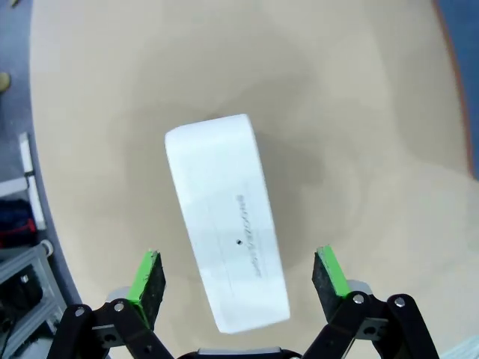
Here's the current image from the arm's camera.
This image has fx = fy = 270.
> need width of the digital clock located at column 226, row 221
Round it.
The digital clock located at column 226, row 221: about 5 centimetres.
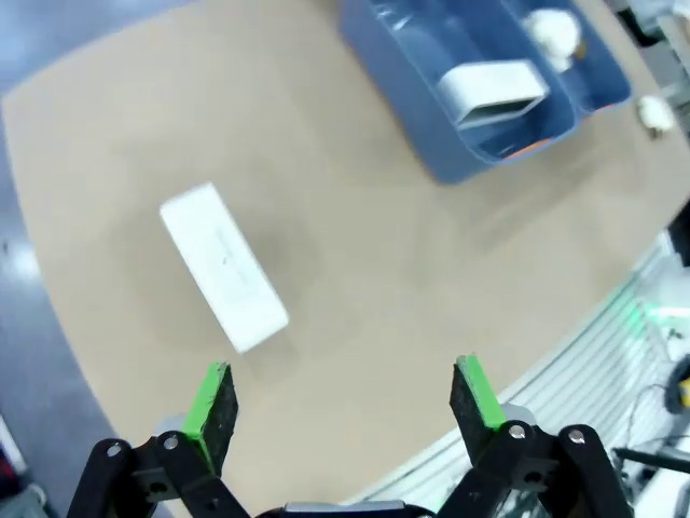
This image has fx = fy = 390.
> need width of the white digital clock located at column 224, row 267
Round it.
The white digital clock located at column 224, row 267: about 5 centimetres.
